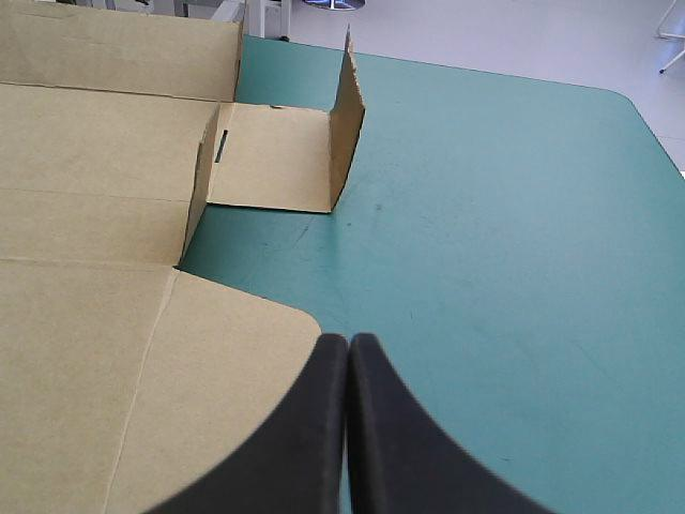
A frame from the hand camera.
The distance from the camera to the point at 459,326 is 36.1 centimeters.
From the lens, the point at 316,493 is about 6.3 centimeters away.
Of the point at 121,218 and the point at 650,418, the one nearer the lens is the point at 650,418.
